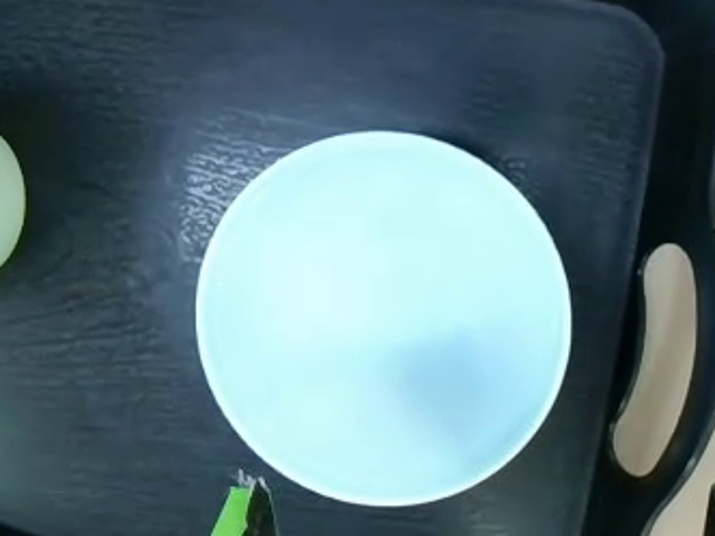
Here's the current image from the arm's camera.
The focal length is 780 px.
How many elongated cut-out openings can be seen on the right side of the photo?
There is one elongated cut-out opening on the right side.

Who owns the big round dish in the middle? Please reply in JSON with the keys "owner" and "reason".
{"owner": null, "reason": "The photo doesn't show who the dish belongs to, so I can't tell."}

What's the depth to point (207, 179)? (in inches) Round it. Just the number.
12

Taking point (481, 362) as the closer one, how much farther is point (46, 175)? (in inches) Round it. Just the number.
3

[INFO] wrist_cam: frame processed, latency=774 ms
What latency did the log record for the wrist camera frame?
774 ms

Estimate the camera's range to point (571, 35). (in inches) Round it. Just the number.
10

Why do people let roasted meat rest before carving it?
Resting helps the meat keep more of its juices when it is cut.

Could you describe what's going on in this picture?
A pale, round, bowl-like dish sits on a dark, textured surface that looks like a tray with a handle on the right. Part of a pale, rounded object shows at the left edge, and something with a bright green patch pokes in from the bottom.

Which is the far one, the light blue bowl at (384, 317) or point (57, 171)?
point (57, 171)

